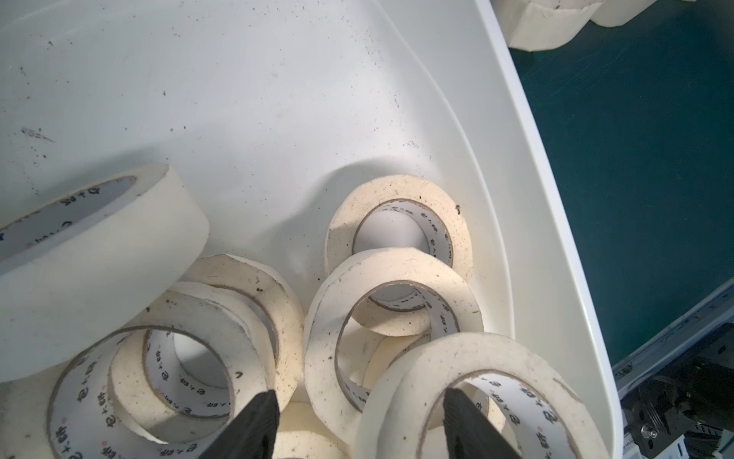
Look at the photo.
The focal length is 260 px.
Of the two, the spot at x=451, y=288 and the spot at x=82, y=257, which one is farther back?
spot at x=451, y=288
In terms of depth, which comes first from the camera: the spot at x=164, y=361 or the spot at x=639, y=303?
spot at x=164, y=361
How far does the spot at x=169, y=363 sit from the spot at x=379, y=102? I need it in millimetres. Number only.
247
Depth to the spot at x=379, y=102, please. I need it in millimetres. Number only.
222
